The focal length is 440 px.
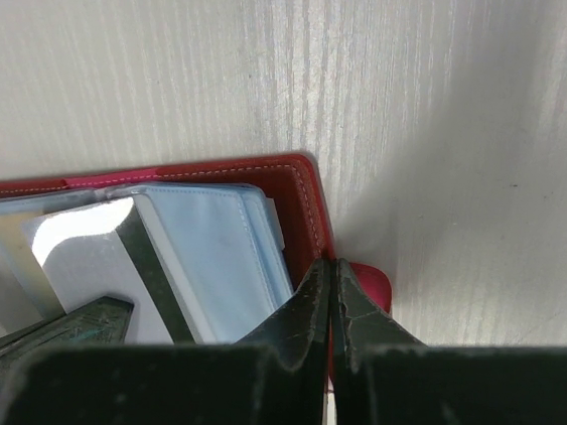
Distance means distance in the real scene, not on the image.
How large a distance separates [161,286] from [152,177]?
4.5 centimetres

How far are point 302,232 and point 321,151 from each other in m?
0.03

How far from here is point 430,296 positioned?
0.14 meters

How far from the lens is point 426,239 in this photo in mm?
134

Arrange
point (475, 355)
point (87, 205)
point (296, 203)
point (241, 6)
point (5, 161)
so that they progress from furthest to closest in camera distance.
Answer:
point (5, 161) → point (87, 205) → point (296, 203) → point (241, 6) → point (475, 355)

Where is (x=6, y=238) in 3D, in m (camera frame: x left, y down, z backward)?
(0.112, 0.011, -0.191)

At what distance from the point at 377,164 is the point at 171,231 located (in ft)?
0.26

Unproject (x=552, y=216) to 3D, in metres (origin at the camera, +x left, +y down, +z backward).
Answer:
(-0.076, 0.001, -0.115)

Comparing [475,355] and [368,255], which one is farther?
[368,255]

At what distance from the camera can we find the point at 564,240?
117 mm

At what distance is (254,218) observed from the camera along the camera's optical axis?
14.1cm

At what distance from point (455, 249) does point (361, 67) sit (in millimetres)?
63

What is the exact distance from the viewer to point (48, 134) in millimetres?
172

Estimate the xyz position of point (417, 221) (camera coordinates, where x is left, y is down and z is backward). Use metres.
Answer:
(-0.042, 0.003, -0.132)

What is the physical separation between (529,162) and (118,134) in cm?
13.4

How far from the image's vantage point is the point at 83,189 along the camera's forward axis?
0.17 meters

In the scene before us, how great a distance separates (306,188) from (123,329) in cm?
10.4

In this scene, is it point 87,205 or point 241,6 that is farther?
point 87,205

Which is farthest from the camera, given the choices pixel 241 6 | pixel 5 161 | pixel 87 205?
pixel 5 161

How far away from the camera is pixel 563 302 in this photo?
0.13 m

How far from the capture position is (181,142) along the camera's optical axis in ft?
0.50

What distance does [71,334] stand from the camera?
0.18m

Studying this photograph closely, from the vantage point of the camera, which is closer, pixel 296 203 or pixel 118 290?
pixel 296 203
